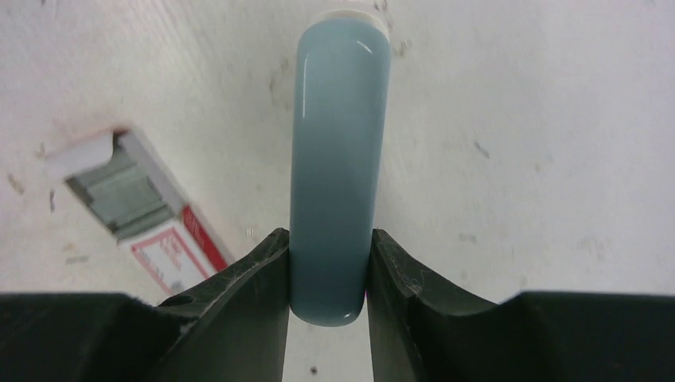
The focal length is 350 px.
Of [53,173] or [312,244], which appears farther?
[53,173]

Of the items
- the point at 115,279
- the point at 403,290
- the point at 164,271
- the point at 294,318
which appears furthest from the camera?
the point at 294,318

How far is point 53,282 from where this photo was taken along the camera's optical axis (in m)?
0.20

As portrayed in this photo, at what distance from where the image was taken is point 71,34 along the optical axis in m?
0.15

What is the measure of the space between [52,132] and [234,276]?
14.3cm

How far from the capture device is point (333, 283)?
11.9 cm

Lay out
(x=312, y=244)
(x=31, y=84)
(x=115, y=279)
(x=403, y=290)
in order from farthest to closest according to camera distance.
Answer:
(x=115, y=279)
(x=31, y=84)
(x=312, y=244)
(x=403, y=290)

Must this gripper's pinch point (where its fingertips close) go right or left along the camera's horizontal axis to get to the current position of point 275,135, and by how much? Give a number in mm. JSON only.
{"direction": "left", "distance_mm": 27}

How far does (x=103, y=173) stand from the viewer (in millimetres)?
167

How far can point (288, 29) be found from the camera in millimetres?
154

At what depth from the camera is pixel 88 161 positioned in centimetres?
15.8

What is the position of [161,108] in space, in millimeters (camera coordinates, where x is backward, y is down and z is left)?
(-164, -39, 83)

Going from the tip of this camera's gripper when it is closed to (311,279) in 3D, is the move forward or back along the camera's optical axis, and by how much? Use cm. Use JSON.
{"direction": "back", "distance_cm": 3.0}

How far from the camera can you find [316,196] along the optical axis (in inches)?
4.33

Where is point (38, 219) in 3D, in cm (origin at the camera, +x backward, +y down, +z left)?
(-18.4, 1.6, 16.0)

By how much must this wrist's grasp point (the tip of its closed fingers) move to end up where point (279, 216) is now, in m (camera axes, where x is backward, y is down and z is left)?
(-0.050, -0.003, 0.029)

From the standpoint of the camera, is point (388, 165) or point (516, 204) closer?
point (388, 165)

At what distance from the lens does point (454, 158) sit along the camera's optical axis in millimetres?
194

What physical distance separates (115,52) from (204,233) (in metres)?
0.10

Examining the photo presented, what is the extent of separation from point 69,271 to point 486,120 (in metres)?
0.25

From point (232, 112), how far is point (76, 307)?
0.485ft

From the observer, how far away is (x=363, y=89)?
103 mm

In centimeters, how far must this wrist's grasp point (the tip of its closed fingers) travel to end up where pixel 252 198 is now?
6.2

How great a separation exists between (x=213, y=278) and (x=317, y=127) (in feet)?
0.17

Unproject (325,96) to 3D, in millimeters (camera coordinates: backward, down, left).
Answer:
(-103, -28, 3)

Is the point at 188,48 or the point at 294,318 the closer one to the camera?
the point at 188,48

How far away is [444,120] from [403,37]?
0.159 ft
